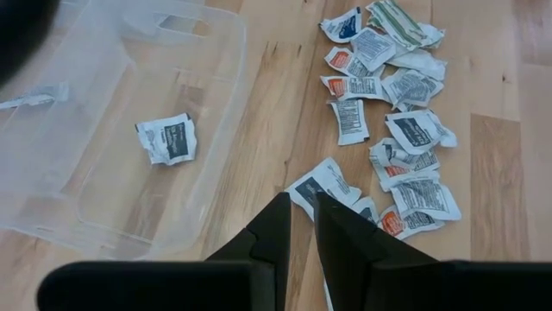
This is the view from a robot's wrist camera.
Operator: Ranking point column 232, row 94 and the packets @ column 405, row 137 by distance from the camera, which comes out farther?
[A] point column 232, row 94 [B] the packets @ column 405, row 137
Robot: A
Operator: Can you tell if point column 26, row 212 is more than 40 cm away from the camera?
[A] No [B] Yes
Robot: A
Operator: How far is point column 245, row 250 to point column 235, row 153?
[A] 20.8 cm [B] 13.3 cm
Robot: A
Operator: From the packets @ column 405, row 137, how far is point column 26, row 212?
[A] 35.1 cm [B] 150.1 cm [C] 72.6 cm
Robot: A
